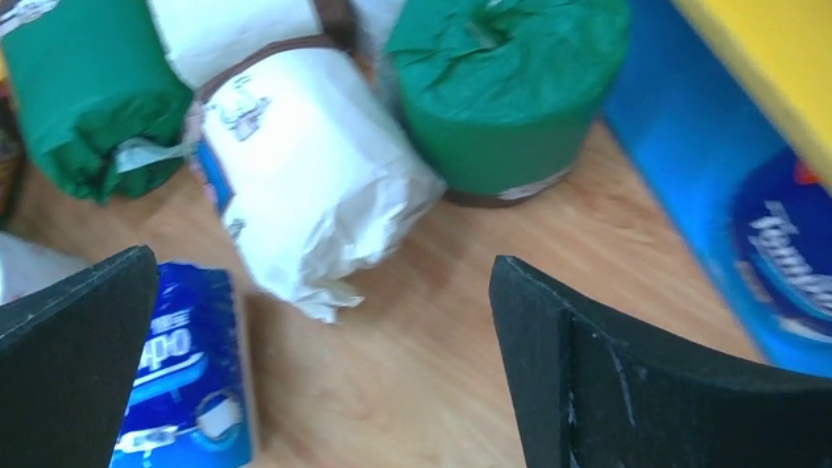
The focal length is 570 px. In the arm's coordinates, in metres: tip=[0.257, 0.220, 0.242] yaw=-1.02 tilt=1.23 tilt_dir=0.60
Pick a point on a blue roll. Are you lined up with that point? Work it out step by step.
Blue roll: at (812, 264)
Going straight down, the gripper lands at: (382, 344)
Error right in the image ~ 0.204 m
Error up in the image ~ 0.024 m
Image right, in the arm's axes = (cos(yaw), sin(yaw)) = (cos(-1.02), sin(-1.02)) = (0.523, -0.852)
Image up, in the arm's axes = (-sin(yaw), cos(yaw)) = (0.852, 0.523)
Move = error right * image right + error up * image up = 0.204 * (0.523, -0.852) + 0.024 * (0.852, 0.523) = (0.127, -0.161) m
Goal = tip + move = (0.257, 0.220) + (0.127, -0.161) = (0.384, 0.059) m
Length of the move = sqrt(0.127**2 + (-0.161)**2) = 0.205 m
Lined up (within 0.02 m)? 0.205 >= 0.02, so no
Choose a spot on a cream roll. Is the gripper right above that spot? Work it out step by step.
Cream roll: at (305, 178)
Going straight down, the gripper lands at: (382, 344)
Error right in the image ~ -0.030 m
Error up in the image ~ 0.071 m
Image right, in the arm's axes = (cos(yaw), sin(yaw)) = (cos(-1.02), sin(-1.02)) = (0.523, -0.852)
Image up, in the arm's axes = (-sin(yaw), cos(yaw)) = (0.852, 0.523)
Move = error right * image right + error up * image up = -0.030 * (0.523, -0.852) + 0.071 * (0.852, 0.523) = (0.045, 0.063) m
Goal = tip + move = (0.257, 0.220) + (0.045, 0.063) = (0.302, 0.283) m
Length of the move = sqrt(0.045**2 + 0.063**2) = 0.077 m
Lined up (within 0.02 m)? 0.077 >= 0.02, so no
